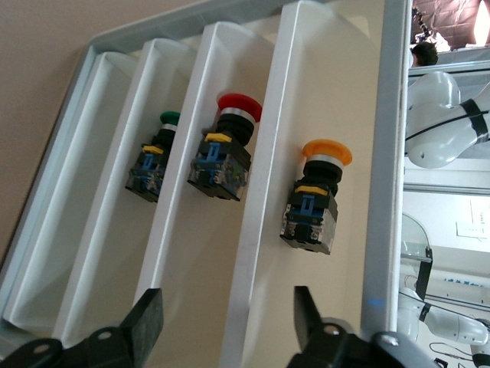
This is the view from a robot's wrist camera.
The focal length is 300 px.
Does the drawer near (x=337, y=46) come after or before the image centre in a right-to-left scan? before
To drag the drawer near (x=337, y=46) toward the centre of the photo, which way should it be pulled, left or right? left
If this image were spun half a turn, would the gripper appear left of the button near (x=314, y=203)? no
